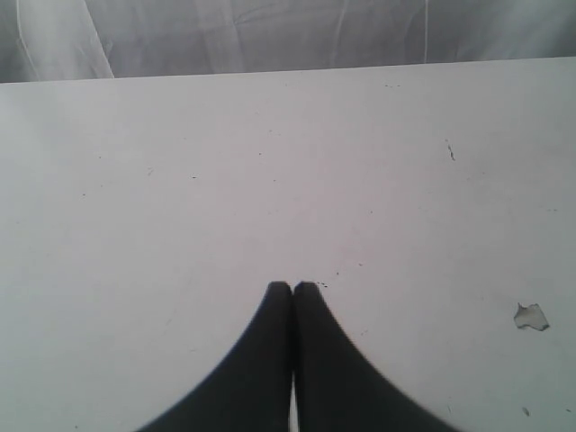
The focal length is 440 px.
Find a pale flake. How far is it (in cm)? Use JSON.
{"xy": [531, 315], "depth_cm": 29.8}
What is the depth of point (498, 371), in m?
0.269
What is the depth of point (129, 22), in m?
0.735
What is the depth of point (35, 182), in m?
0.487
